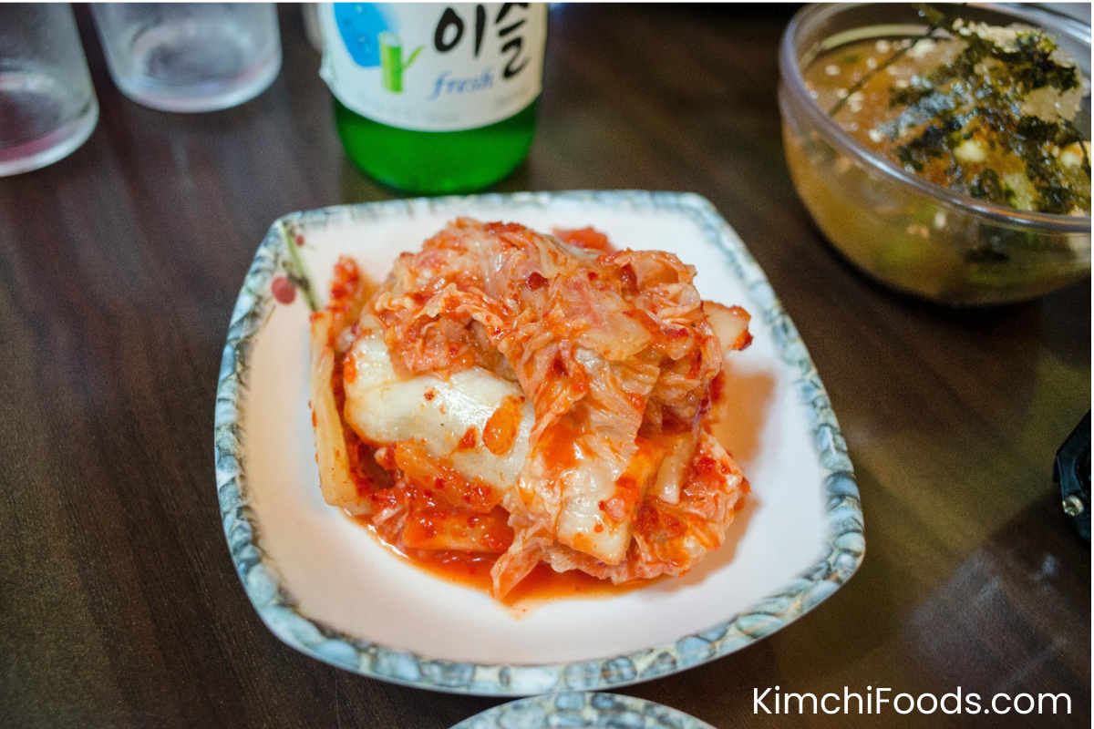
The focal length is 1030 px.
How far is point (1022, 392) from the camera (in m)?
0.357
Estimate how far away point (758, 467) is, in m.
0.291
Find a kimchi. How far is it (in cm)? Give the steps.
Pixel: (529, 402)
Endpoints: (312, 360), (738, 467)
Span in pixels = √((738 - 312)² + (467 - 360)²) = 439 px
True span ≈ 11.6 cm
Depth = focal length × true span / span in pixels = 1030 × 11.6 / 439 = 27.2 cm
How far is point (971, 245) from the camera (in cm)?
33.5
